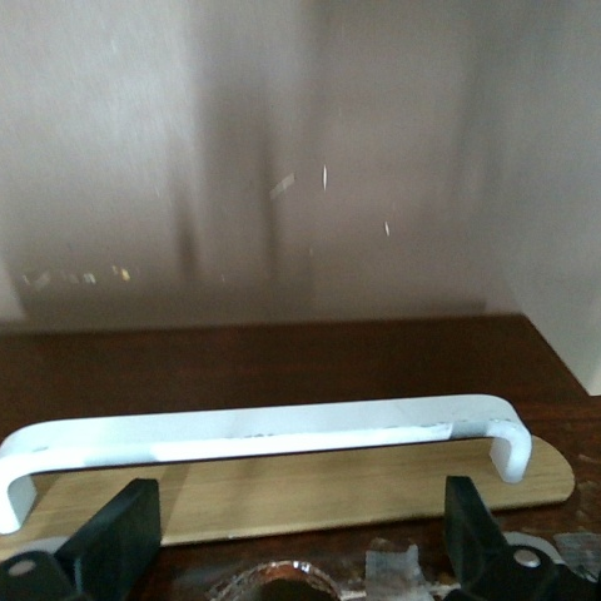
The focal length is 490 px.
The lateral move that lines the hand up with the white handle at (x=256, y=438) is 13 millimeters left.
